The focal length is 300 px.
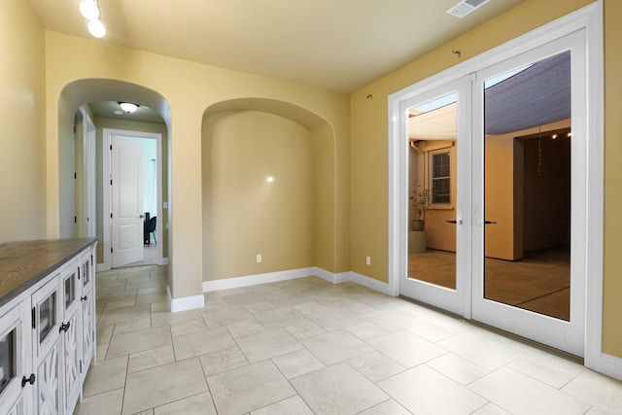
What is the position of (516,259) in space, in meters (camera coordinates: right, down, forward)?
(2.28, 0.57, 3.29)

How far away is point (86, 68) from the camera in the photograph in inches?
116

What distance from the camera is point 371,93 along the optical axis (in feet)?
13.6

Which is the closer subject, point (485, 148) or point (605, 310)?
point (605, 310)

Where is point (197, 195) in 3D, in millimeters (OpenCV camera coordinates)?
(-1337, -138, 3504)

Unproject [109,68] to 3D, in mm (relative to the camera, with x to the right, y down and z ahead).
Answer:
(-2058, -1418, 3027)

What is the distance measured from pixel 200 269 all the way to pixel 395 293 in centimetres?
244

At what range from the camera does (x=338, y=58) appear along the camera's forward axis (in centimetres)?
343

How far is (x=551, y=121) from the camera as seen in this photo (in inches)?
99.0

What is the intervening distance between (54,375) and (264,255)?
324 centimetres

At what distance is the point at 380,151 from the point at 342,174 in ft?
2.40

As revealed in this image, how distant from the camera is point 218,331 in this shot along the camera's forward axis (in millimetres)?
2791

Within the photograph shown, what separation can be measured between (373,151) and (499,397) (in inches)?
119

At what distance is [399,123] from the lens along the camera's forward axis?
3.76 meters

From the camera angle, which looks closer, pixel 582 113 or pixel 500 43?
pixel 582 113

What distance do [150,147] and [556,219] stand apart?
10091 millimetres

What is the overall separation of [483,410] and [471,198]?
187cm

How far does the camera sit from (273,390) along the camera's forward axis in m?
1.91

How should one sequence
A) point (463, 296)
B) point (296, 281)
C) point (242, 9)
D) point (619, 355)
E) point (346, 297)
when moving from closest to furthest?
point (619, 355) < point (242, 9) < point (463, 296) < point (346, 297) < point (296, 281)

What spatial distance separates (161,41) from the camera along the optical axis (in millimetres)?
3012

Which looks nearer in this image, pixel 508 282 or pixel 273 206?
pixel 508 282

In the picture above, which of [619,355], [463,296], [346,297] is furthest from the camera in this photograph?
[346,297]

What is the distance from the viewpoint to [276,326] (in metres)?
2.92
